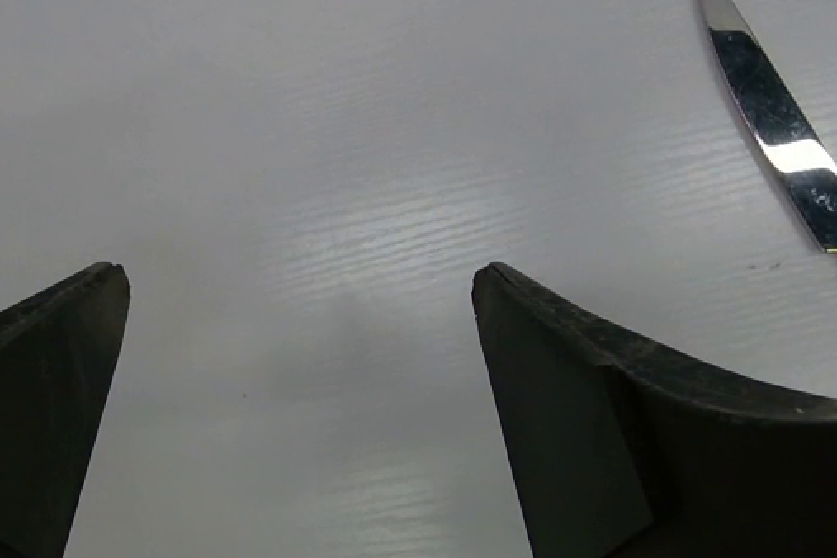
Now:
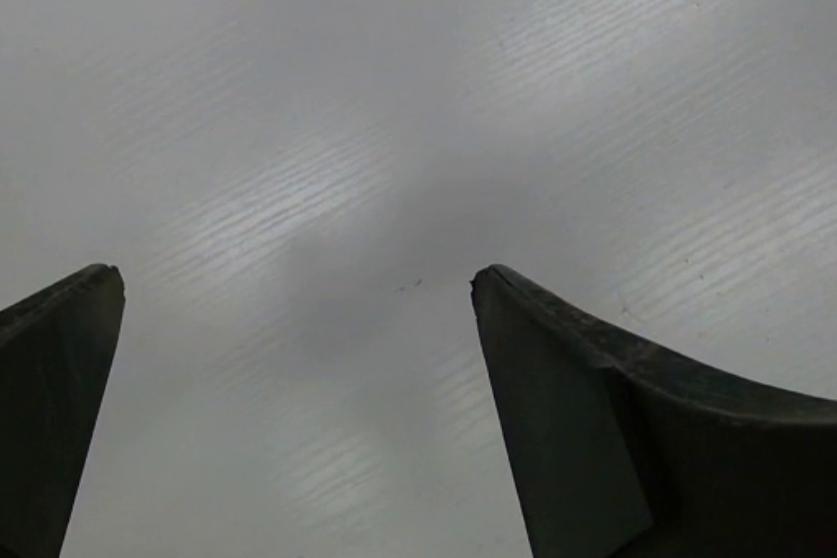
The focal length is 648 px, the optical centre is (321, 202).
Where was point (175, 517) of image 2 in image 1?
[406, 442]
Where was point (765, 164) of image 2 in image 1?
out of view
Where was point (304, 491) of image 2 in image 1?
hidden
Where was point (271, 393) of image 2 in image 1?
hidden
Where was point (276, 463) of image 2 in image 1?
hidden
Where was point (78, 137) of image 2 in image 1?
[424, 12]
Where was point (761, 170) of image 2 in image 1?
out of view
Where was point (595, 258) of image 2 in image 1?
out of view
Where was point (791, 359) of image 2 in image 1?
out of view
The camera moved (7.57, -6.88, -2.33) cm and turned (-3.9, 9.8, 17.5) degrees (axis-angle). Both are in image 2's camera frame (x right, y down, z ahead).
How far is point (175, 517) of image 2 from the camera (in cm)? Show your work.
Match in image 1: (406, 442)
Lens distortion: small
Corrected for the turn = (406, 442) rotated by (3.9, -9.8, -17.5) degrees = (355, 372)
Parallax in x = 355 - 175 = 180 px
Pixels from centre = 355 - 321 = 34 px
Depth = (focal length · move right - pixels from centre · move ahead) / parallax = (648 · 7.57 - 34 · (-2.33)) / 180 = (4905.36 - (-79.22)) / 180 = 4984.58 / 180 = 27.7 cm
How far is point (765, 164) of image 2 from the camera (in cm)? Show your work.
Match in image 1: out of view, so can't triangulate
Estimated depth ≈ 25.0 cm
